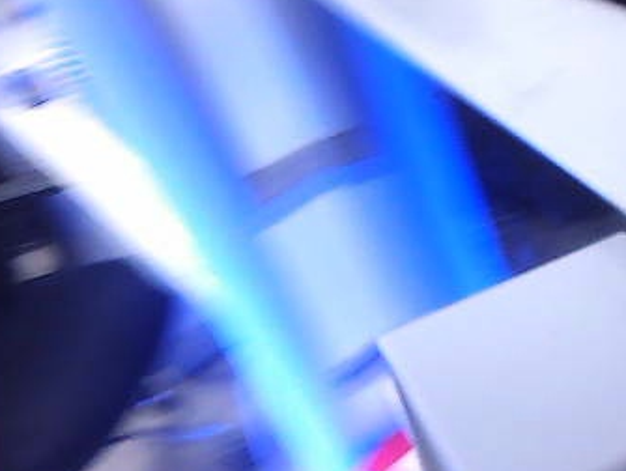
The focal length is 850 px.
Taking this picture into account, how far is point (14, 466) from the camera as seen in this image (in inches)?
47.73

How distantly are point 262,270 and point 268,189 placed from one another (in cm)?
5.8

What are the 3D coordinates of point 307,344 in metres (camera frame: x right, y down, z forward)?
(-0.004, 0.082, 0.643)

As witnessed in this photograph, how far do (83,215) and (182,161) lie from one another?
3.264 ft

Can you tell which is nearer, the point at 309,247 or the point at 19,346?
the point at 309,247

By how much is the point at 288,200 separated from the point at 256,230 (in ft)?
0.102

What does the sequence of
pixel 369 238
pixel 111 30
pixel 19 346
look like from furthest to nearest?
1. pixel 19 346
2. pixel 369 238
3. pixel 111 30

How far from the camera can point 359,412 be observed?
27.01 inches

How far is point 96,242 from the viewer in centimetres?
152.1

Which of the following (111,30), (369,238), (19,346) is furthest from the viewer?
(19,346)

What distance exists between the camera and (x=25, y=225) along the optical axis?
5.152ft

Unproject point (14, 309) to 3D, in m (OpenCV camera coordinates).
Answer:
(-0.498, 0.123, 1.497)

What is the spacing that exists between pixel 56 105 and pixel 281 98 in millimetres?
943

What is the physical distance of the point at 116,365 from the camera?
132.0cm

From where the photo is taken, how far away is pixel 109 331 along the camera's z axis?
1354 mm

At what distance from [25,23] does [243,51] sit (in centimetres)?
104.7

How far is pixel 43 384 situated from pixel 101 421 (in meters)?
0.102

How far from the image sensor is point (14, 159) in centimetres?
156.9

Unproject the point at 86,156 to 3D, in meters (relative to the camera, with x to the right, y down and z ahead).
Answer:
(-0.303, -0.108, 1.190)

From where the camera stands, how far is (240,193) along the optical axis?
58.2 cm

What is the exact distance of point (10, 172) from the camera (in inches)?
60.72
